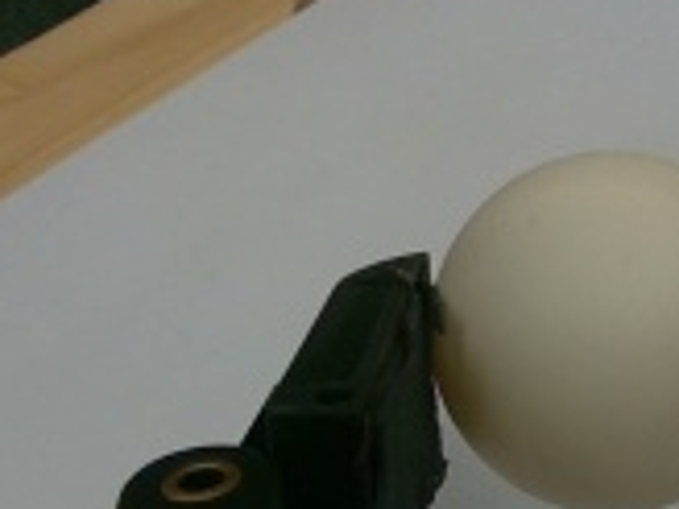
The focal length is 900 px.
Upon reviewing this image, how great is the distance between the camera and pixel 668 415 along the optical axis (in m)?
0.071

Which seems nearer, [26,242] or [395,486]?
[395,486]

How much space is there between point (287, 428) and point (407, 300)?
0.076 ft

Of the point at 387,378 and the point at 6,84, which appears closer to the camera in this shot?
the point at 387,378

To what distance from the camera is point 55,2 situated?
5.298 feet

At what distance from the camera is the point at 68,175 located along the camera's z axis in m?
0.274

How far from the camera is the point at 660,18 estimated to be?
265 millimetres

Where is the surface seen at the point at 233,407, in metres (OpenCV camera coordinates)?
(-0.022, 0.034, 0.207)

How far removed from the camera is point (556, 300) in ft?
0.231

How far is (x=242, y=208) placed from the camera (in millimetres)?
249

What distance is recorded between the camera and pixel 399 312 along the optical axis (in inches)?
3.52

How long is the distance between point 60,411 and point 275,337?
0.050 meters

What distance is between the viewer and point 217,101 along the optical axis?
0.928 ft

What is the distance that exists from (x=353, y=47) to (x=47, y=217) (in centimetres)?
10.1

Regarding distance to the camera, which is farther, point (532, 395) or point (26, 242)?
point (26, 242)

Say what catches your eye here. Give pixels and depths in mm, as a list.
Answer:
- ball (610, 324): 68 mm

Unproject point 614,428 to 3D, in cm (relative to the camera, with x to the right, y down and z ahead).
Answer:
(2.3, 1.5, 7.2)

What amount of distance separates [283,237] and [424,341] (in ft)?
0.487
